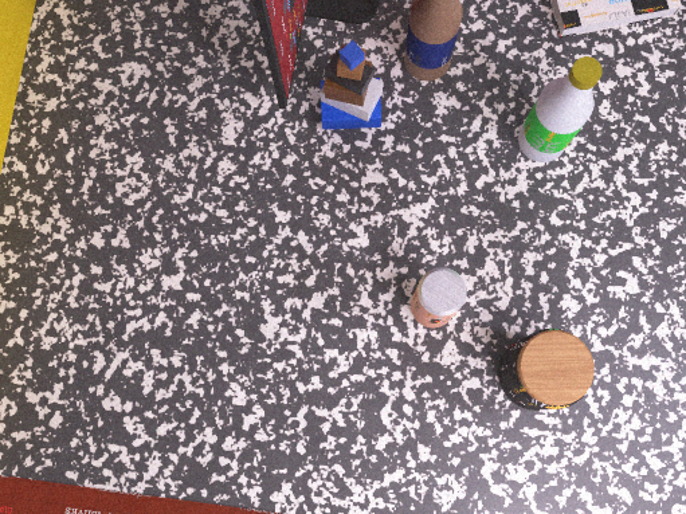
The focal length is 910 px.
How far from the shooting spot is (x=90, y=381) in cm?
110.5

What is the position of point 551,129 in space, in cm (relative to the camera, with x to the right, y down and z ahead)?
(23.5, -14.4, 102.9)

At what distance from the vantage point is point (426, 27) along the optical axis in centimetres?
102.4

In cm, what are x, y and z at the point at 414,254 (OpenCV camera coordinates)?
(8.8, -0.3, 112.8)

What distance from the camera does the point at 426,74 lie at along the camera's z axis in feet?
3.762

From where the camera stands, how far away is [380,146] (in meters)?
1.153

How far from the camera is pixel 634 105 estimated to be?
1.158 m

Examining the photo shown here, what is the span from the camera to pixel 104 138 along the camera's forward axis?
1.161m

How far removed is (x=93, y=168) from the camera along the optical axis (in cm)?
115.4

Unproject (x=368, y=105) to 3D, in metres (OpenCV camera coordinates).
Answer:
(0.031, -0.183, 1.091)

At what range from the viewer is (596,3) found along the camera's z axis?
3.788ft

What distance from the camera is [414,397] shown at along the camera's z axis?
1096 millimetres

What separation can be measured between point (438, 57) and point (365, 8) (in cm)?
14.5
